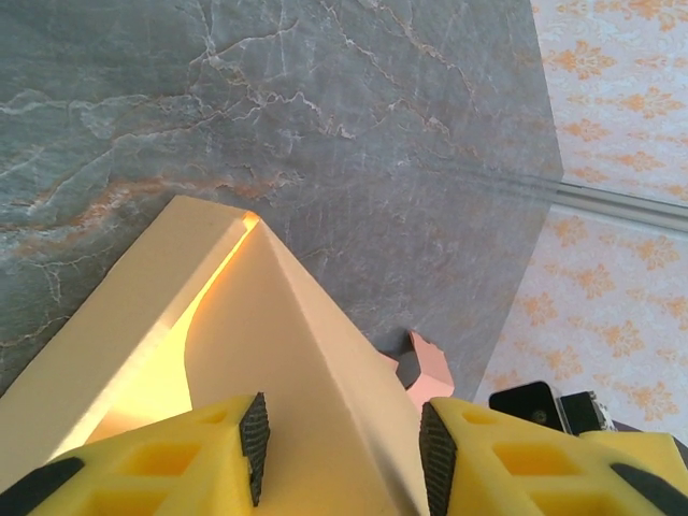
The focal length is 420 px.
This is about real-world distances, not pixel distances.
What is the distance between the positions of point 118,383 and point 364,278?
0.615 ft

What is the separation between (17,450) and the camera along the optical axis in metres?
0.110

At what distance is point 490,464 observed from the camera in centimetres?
6.3

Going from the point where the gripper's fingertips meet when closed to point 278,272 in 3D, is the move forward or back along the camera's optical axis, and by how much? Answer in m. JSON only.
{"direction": "forward", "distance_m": 0.032}

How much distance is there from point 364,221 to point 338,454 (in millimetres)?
188

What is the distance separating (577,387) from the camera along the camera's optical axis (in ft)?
2.114

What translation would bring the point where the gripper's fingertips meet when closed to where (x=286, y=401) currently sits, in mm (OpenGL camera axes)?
(-13, 1, -5)

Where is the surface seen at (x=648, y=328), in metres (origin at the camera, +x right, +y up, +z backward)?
(0.459, -0.103, -0.620)

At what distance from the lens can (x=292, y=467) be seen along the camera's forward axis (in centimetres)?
8.7

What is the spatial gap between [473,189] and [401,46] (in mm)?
185

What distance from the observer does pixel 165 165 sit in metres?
0.149

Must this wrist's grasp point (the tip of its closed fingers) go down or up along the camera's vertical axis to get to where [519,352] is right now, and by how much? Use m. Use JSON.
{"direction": "down", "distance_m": 0.119}

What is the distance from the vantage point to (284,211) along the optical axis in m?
0.203

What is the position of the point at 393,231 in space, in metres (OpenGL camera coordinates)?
(0.038, 0.019, -0.294)

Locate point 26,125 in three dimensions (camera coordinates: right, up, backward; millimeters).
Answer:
(-85, 36, -114)

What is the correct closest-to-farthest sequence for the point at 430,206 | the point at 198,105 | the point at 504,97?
1. the point at 198,105
2. the point at 430,206
3. the point at 504,97

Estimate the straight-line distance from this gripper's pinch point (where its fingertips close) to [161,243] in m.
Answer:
0.086

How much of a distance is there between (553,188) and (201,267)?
652mm

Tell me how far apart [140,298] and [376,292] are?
197 mm

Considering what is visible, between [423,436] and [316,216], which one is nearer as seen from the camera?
[423,436]

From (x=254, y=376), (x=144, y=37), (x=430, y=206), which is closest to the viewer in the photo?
(x=254, y=376)

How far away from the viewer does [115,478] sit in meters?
0.059

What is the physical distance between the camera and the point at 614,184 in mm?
645

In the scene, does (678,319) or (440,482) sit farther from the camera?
(678,319)

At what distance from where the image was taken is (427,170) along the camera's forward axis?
0.305 m

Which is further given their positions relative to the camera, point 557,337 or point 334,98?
point 557,337

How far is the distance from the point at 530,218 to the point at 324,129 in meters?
0.479
